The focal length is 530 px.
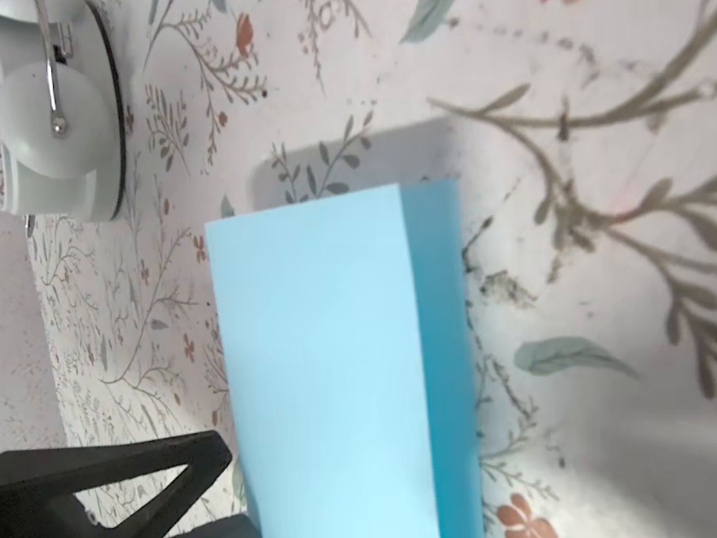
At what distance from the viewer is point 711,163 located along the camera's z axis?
0.078 m

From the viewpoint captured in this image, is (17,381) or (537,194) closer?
(537,194)

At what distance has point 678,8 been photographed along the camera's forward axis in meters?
0.080

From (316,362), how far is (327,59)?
0.251 ft

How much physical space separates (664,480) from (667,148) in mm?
52

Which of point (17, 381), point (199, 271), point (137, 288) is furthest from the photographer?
point (17, 381)

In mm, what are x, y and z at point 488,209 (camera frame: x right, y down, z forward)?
(27, -11, 110)

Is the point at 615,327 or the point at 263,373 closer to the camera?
the point at 615,327

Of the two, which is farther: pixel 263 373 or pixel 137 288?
pixel 137 288

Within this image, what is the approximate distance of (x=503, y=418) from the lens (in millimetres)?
112

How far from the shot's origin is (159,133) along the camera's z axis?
251 mm

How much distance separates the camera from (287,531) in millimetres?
156

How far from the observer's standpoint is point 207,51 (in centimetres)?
20.2

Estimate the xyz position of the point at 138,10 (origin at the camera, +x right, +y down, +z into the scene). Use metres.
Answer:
(-0.099, -0.108, 0.252)

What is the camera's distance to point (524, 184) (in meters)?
0.103

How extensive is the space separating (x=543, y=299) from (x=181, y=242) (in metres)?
0.189

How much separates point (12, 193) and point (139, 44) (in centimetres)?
10.5

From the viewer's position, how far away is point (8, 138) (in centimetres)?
25.3

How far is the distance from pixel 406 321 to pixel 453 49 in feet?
0.177

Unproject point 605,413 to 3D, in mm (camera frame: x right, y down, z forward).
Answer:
(46, 25, 94)

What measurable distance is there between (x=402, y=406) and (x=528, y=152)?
5.7cm

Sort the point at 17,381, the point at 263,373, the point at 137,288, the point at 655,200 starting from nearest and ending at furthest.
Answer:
the point at 655,200 < the point at 263,373 < the point at 137,288 < the point at 17,381

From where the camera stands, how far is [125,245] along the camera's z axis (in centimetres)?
31.9
